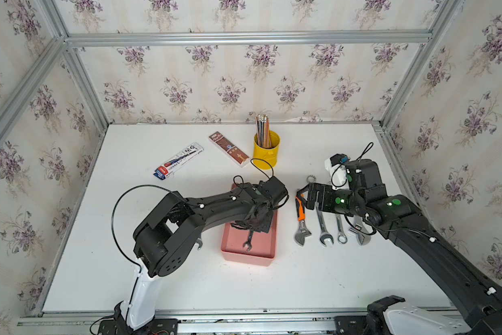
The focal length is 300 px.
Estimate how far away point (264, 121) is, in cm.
100.8
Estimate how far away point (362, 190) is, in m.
0.614
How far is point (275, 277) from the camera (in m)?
0.842
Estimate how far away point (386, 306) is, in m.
0.654
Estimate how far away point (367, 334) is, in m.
0.734
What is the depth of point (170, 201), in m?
0.534
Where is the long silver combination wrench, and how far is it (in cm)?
(326, 235), 91.8 cm
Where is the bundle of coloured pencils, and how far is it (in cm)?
(264, 139), 103.3 cm
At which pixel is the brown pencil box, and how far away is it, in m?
(241, 158), 1.101 m
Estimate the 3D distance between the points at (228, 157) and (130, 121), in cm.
46.8
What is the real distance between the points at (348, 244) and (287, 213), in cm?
20.5
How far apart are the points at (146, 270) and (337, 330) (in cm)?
52.9
